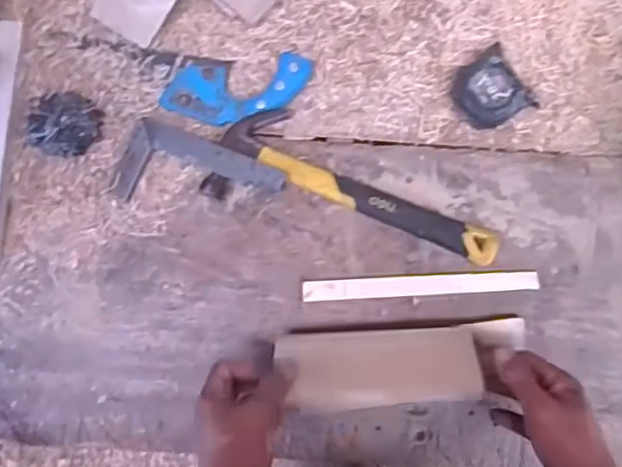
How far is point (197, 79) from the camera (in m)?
0.695
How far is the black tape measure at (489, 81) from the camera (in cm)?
70.6
